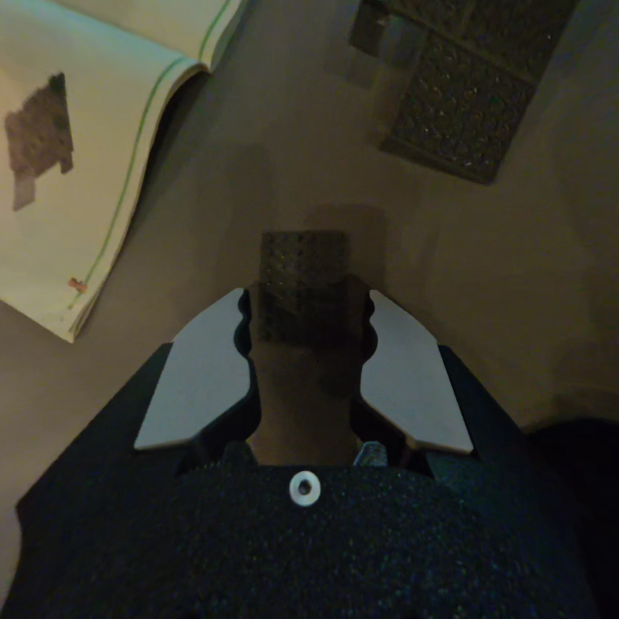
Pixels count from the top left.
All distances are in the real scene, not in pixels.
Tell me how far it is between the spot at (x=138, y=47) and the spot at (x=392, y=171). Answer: 167 millimetres
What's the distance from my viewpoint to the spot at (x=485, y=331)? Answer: 141 millimetres
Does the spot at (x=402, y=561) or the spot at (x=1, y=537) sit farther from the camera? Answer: the spot at (x=1, y=537)
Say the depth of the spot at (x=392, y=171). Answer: 150 millimetres
